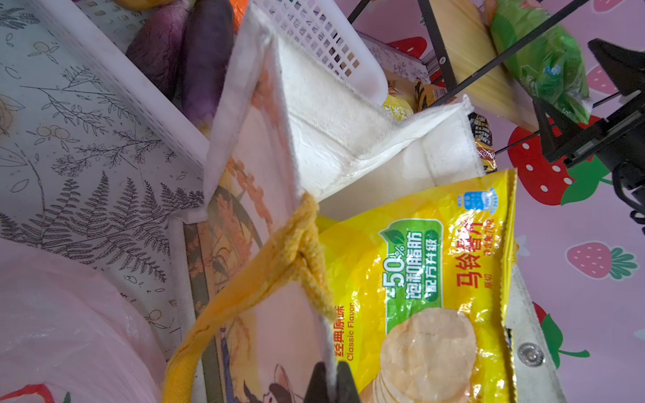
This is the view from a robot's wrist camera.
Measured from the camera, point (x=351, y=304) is 150 mm away.
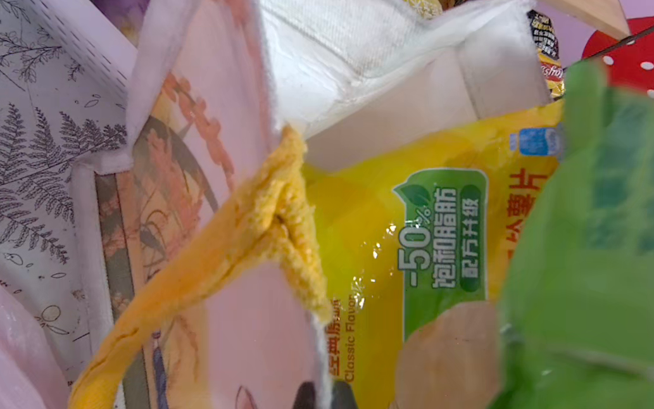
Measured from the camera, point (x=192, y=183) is 145 mm away.
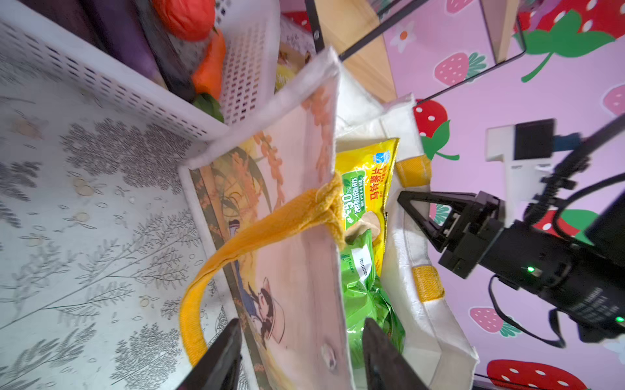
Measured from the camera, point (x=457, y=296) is 584 mm away.
